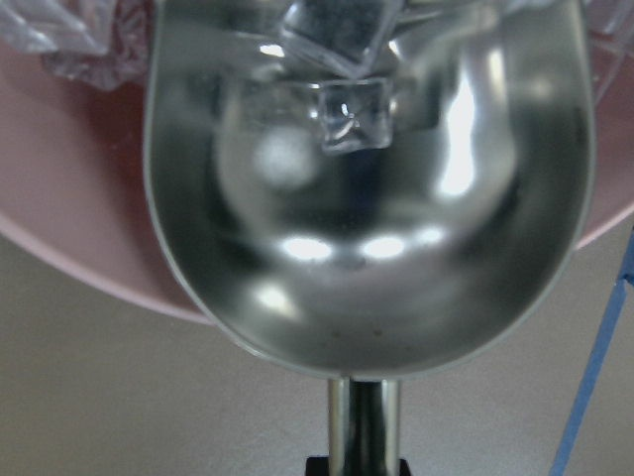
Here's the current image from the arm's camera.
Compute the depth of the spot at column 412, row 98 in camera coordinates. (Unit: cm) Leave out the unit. 11.8
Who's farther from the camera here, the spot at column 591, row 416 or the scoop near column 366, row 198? spot at column 591, row 416
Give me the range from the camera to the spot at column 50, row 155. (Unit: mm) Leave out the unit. 112
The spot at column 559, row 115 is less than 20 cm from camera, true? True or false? true
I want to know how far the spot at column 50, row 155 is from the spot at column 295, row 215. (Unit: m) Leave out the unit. 0.062
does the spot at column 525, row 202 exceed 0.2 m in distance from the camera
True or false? false
